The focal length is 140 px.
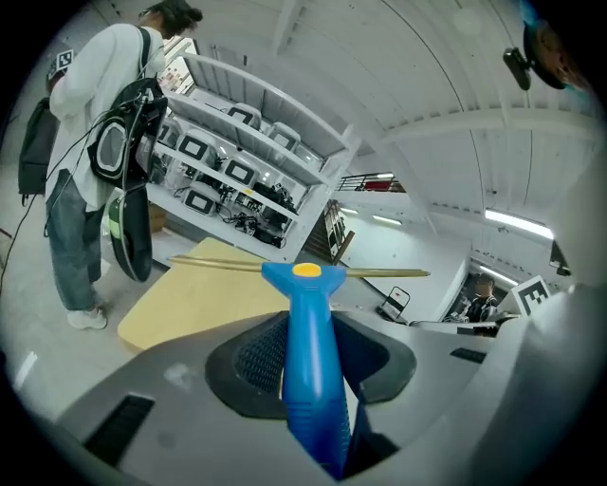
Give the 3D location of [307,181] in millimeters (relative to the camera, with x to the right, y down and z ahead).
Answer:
(24, -690, 1573)

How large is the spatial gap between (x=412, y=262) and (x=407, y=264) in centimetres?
15.4

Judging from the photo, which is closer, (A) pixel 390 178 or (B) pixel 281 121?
(B) pixel 281 121

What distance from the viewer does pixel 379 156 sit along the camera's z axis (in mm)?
2047

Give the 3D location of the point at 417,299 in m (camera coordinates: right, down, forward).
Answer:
(3.041, 1.558, 3.185)

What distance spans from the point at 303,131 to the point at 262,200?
36.53 inches

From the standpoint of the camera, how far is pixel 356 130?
164.4 centimetres

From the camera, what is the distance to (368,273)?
0.529 ft

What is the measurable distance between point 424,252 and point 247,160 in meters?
4.725

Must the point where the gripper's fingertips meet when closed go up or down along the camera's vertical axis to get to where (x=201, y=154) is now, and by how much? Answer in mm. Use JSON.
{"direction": "up", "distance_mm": 755}

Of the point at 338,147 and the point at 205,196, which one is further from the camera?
the point at 338,147

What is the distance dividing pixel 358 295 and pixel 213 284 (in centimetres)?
368.0

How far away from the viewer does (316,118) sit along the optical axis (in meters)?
1.006

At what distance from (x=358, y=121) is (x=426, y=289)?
13.641 feet

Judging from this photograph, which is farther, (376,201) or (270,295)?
(376,201)

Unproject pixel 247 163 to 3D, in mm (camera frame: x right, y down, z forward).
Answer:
(-509, -682, 1113)

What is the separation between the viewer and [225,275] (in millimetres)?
417

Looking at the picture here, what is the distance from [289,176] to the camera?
1.667 m

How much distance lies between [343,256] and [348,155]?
186.43 inches

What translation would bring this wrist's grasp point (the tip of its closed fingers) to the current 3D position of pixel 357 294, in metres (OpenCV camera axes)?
(1.306, 1.293, 3.344)

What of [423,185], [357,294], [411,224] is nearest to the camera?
[423,185]

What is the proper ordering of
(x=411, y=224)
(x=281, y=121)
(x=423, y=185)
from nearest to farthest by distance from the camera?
1. (x=281, y=121)
2. (x=423, y=185)
3. (x=411, y=224)

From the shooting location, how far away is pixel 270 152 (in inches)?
47.37

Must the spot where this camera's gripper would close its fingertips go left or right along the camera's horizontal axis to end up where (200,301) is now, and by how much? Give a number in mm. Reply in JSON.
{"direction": "left", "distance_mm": 243}

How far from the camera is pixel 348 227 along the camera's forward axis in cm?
623.6

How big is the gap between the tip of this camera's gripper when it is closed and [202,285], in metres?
0.349

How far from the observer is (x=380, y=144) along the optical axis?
179.5 cm
